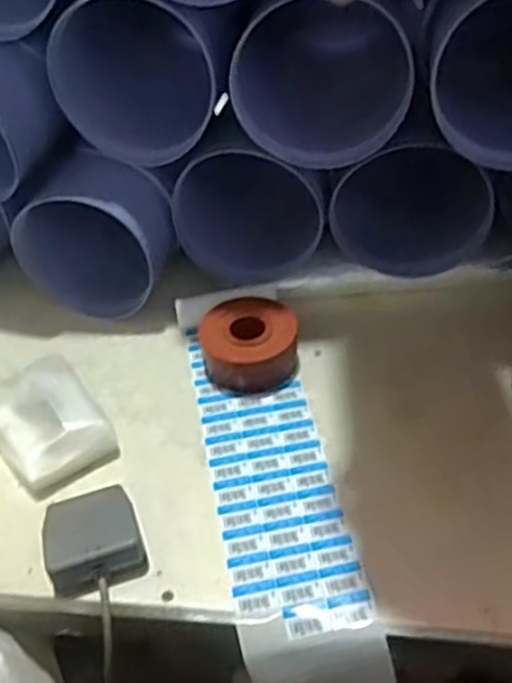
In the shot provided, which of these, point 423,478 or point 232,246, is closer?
point 423,478

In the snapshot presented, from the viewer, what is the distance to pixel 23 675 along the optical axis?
56.7 centimetres

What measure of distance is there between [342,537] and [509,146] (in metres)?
0.361

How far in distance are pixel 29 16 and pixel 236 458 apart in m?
0.493

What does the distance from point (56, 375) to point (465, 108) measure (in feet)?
1.471

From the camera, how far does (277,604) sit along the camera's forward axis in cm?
56.8

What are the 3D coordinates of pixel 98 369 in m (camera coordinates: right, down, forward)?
(-0.171, 0.030, 0.782)

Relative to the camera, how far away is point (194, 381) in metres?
0.756

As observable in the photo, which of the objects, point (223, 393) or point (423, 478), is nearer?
point (423, 478)

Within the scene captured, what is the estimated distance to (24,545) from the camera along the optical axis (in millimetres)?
635

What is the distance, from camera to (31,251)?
2.677ft

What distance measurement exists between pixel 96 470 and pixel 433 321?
1.295 feet

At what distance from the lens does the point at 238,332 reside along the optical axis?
0.748 m

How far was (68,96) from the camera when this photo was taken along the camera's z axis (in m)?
0.734

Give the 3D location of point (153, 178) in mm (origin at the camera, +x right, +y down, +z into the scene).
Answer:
(-113, -179, 806)

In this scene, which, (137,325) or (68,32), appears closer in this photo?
(68,32)

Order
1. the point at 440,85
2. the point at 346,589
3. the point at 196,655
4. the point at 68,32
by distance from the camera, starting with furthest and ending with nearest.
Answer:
the point at 196,655 → the point at 68,32 → the point at 440,85 → the point at 346,589

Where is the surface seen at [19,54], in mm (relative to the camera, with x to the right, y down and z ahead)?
(-238, -287, 740)

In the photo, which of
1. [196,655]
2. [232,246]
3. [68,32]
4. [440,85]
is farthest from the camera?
[196,655]

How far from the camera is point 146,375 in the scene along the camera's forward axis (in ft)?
2.523

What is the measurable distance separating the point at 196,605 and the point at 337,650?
0.382ft

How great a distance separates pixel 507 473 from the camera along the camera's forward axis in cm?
64.0

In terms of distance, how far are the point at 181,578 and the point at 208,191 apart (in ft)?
1.364
